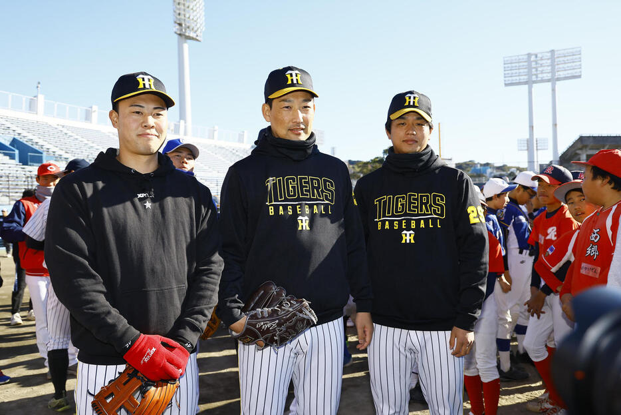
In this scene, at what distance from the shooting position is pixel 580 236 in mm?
2980

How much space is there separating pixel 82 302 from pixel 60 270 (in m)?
0.18

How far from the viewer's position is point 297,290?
232 centimetres

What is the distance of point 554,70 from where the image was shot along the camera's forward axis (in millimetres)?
53719

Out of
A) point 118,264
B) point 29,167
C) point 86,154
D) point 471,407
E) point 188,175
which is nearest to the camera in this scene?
point 118,264

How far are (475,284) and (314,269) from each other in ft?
3.26

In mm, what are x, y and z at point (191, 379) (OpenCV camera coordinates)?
(-623, 895, 2172)

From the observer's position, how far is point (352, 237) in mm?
2607

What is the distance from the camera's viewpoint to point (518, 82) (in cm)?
5566

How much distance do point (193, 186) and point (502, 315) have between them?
164 inches

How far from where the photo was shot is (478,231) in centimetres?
258

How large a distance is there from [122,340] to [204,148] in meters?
42.3

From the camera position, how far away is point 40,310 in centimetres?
498

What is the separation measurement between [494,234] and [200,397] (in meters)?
3.52

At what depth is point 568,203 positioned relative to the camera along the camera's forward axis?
163 inches

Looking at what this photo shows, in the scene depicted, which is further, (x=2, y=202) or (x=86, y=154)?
(x=86, y=154)

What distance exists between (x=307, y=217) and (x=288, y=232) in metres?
0.14

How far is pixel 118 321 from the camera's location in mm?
1854

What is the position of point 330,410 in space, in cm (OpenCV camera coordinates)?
(11, 113, 233)

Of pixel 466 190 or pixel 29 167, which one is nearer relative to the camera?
pixel 466 190

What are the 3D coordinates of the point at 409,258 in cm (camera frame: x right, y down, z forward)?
(63, 32, 263)

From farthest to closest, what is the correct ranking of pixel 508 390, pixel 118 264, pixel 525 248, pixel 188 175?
pixel 525 248
pixel 508 390
pixel 188 175
pixel 118 264
